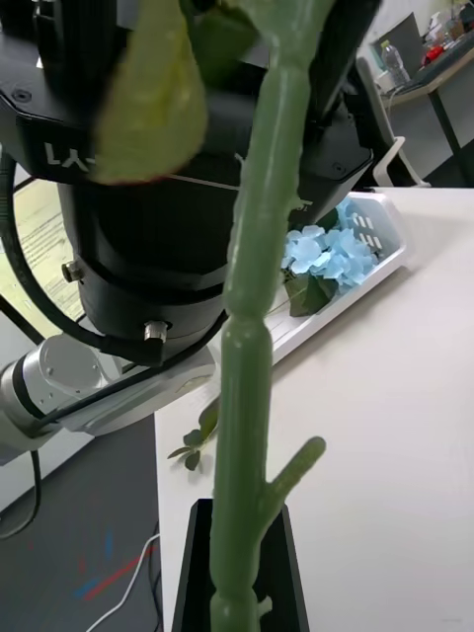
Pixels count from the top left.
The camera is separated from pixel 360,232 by 70.9 centimetres.
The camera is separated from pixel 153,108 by 10.3 centimetres.
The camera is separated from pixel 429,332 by 48.8 centimetres.
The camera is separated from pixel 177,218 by 13.6 centimetres.
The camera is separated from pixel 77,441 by 264.1 centimetres.
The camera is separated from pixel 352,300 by 60.6 centimetres.
